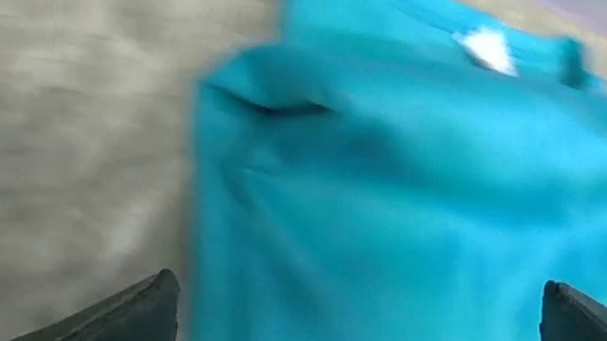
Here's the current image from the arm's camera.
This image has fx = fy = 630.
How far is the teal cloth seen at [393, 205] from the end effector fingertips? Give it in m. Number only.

0.078

